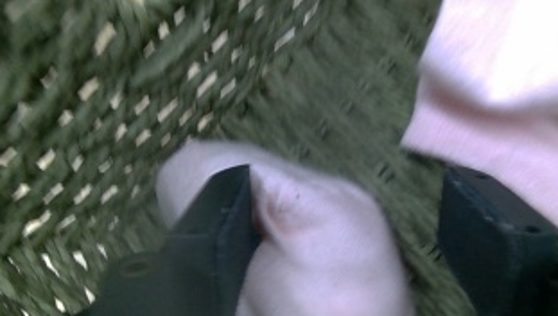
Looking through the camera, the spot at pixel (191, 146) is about 13.3 cm away.
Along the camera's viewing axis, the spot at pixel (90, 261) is 14.5 cm out.
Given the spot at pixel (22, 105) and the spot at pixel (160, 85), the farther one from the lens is the spot at pixel (160, 85).
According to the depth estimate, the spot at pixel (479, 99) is 9.6 cm from the camera.
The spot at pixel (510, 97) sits 9.2 cm from the camera.
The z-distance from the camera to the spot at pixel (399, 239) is 12.4 cm.
